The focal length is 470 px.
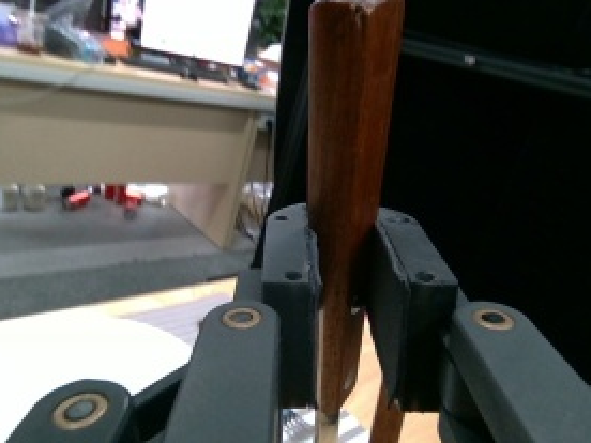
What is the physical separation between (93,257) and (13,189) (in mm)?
572

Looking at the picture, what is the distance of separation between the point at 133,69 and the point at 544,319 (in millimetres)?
1599

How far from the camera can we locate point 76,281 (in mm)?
1702

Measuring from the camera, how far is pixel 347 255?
0.313ft

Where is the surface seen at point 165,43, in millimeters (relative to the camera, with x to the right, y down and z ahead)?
(-564, -773, 2019)

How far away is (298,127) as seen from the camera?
159.1 centimetres

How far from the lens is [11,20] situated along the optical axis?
150.7 cm

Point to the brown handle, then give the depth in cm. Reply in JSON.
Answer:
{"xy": [352, 93], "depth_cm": 8.1}

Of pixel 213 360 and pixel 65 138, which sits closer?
pixel 213 360

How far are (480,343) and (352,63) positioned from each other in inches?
1.92

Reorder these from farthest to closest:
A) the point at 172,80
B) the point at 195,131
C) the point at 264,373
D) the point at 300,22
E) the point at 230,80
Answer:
the point at 230,80, the point at 195,131, the point at 172,80, the point at 300,22, the point at 264,373

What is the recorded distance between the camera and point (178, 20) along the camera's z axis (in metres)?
2.006

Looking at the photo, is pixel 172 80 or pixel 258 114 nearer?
pixel 172 80

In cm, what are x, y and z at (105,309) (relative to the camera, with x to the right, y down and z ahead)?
(-22.1, 10.2, 54.1)

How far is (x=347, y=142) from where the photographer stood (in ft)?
0.279

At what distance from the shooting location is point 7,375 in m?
0.388

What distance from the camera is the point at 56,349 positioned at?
42.7 cm

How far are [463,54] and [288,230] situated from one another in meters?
1.244
